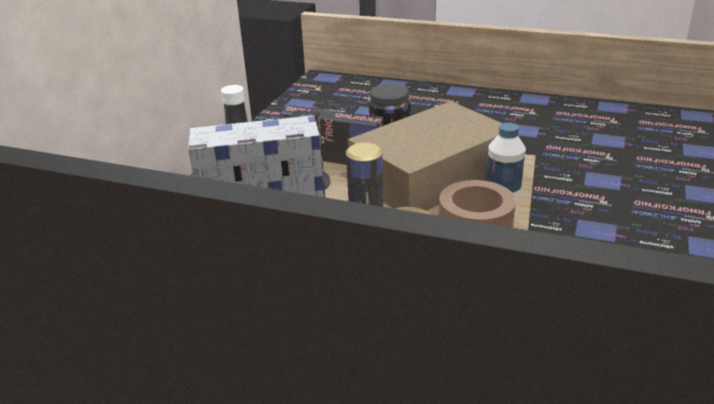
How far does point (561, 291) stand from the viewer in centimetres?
35.6

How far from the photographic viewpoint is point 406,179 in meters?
1.074

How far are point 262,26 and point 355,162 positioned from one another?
192.8 centimetres

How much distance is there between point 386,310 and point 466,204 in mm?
720

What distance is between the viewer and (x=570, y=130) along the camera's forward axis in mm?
1354

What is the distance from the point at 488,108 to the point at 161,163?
694mm

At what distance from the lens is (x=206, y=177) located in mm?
889

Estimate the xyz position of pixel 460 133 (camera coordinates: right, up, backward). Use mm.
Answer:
(172, 114, -1172)

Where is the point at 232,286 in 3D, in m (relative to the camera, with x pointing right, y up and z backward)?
(-0.077, -0.053, -0.439)

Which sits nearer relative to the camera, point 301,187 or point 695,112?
point 301,187

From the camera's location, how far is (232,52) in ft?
5.568

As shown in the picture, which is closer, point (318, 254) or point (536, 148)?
point (318, 254)

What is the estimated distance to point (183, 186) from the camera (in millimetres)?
420

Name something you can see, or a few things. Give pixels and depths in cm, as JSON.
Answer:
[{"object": "bottle", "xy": [507, 159], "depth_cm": 110.0}, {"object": "can", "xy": [364, 174], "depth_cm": 101.1}, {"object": "box", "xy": [431, 153], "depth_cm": 111.4}]

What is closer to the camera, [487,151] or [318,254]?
[318,254]

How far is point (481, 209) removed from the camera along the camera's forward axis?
1.109 metres

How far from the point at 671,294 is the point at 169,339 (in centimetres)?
32.3

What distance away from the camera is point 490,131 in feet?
3.850
